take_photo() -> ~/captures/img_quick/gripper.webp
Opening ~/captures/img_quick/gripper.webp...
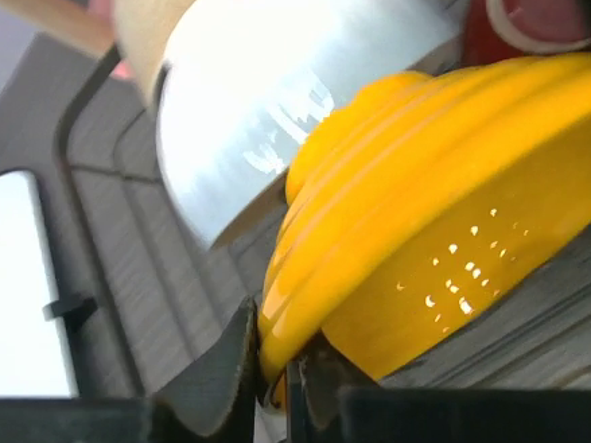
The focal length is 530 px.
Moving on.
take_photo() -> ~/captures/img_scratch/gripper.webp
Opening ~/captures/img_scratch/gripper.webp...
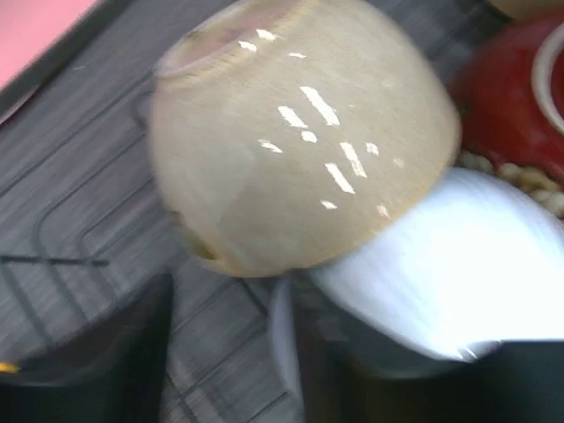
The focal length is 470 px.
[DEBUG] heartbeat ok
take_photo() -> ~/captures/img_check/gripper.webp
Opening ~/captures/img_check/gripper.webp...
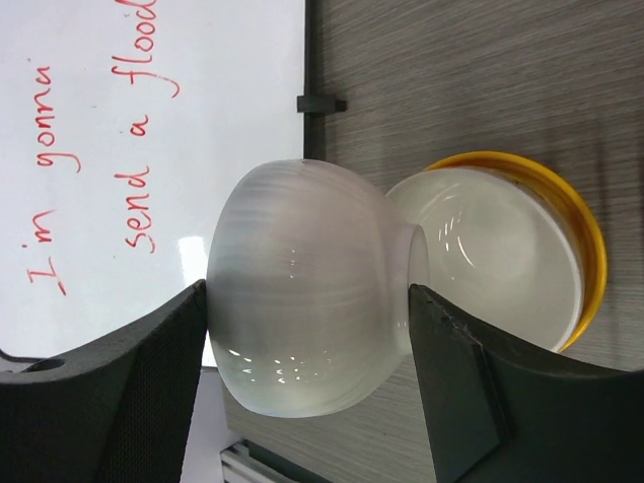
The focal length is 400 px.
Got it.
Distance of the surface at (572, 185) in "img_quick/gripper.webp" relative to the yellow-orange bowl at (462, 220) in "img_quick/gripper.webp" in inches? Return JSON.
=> {"result_in": 1.3}
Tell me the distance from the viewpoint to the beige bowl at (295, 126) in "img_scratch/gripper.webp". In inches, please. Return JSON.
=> {"result_in": 5.3}
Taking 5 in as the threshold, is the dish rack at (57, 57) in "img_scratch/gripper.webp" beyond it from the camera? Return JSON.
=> {"result": true}
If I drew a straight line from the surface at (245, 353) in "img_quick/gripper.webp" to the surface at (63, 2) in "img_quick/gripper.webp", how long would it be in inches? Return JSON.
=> {"result_in": 15.5}
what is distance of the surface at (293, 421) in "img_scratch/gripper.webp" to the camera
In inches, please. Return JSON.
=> {"result_in": 9.5}
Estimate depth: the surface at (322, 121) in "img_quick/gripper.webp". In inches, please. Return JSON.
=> {"result_in": 5.8}
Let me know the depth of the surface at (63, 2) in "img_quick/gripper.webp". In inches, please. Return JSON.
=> {"result_in": 15.9}
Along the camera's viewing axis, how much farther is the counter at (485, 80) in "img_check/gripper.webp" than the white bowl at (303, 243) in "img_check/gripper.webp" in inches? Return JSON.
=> {"result_in": 5.2}
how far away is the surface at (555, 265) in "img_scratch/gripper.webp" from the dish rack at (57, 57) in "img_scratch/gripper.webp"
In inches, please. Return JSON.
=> {"result_in": 11.3}
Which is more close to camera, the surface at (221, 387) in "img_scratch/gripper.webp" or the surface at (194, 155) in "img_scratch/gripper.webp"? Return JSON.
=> {"result": "surface at (194, 155) in \"img_scratch/gripper.webp\""}
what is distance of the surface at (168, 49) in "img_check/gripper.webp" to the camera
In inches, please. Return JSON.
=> {"result_in": 13.0}
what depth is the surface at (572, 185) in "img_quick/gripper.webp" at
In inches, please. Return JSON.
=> {"result_in": 6.4}
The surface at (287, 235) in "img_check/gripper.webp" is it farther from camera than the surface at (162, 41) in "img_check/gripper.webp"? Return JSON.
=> {"result": false}
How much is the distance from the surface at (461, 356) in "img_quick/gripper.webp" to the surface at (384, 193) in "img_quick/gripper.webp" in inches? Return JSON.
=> {"result_in": 7.6}
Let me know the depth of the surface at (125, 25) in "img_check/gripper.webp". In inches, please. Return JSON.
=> {"result_in": 13.0}
